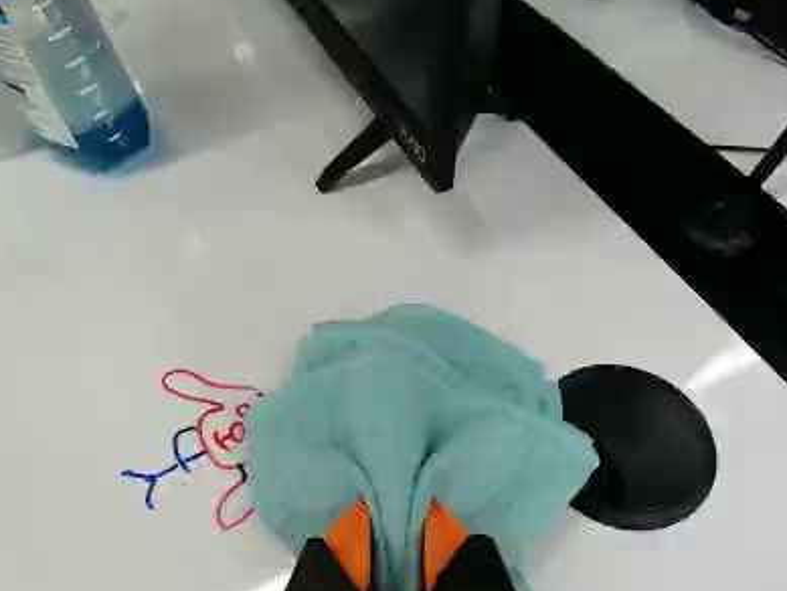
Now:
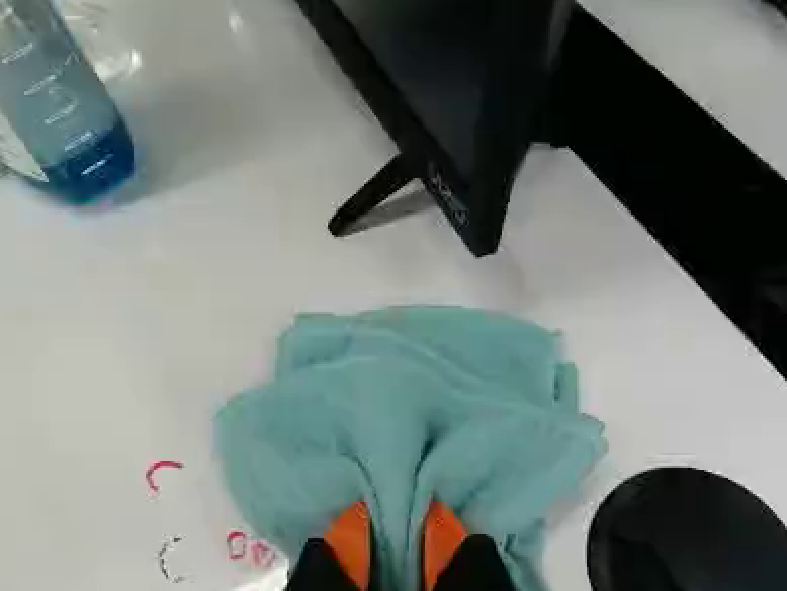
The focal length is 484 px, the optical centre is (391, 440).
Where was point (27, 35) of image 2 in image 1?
[64, 21]
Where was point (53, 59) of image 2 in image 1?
[85, 43]
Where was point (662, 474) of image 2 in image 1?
[595, 369]
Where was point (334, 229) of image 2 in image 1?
[321, 187]
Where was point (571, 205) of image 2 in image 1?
[523, 165]
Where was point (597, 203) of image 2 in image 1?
[545, 164]
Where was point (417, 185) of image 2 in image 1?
[391, 146]
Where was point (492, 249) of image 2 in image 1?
[448, 187]
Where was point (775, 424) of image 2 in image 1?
[691, 330]
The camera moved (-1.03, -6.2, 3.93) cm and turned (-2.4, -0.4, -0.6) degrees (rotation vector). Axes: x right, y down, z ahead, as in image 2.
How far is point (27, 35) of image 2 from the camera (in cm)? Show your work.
Match in image 1: (64, 21)
Lens distortion: too large to triangulate
Depth by eye ≈ 21.5 cm
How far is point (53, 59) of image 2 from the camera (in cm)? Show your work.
Match in image 1: (85, 43)
Lens distortion: too large to triangulate
Depth by eye ≈ 22.8 cm
